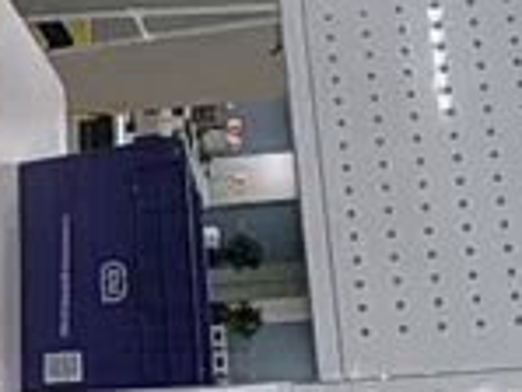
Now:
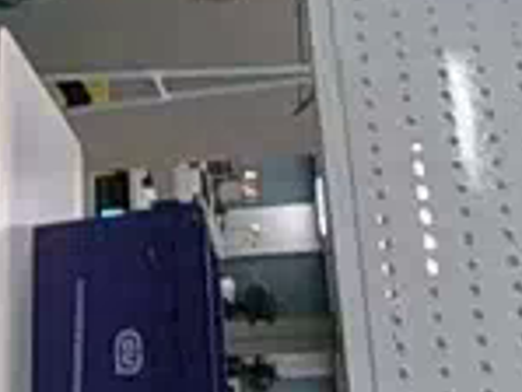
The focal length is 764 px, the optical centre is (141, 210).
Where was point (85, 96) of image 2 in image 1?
[67, 37]
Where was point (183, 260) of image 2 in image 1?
[166, 195]
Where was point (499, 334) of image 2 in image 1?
[443, 223]
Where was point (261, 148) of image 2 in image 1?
[241, 87]
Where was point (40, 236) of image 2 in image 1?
[25, 171]
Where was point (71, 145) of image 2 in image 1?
[55, 87]
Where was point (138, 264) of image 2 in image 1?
[121, 196]
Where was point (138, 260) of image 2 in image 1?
[122, 193]
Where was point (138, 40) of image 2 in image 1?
out of view
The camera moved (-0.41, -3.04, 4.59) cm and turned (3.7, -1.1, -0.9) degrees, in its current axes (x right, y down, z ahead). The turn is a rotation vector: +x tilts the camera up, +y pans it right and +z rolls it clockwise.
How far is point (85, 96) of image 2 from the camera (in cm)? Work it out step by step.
In image 1: (67, 37)
Lens distortion: small
Corrected for the turn = (67, 37) rotated by (-3.7, 1.1, 0.9) degrees = (85, 87)
Parallax in y = 87 - 96 = -9 px, too small to triangulate
Depth by eye ≈ 232.6 cm
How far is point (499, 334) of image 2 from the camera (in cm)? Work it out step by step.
In image 1: (443, 223)
Lens distortion: small
Corrected for the turn = (443, 223) rotated by (-3.7, 1.1, 0.9) degrees = (461, 278)
Parallax in y = 278 - 334 = -56 px
Pixels from centre = 278 - 210 = 68 px
Depth = (focal length * move down - pixels from centre * move ahead) / parallax = (764 * (-3.04) - 68 * 4.59) / (-56) = (-2322.56 - 312.12) / (-56) = -2634.68 / (-56) = 47.0 cm
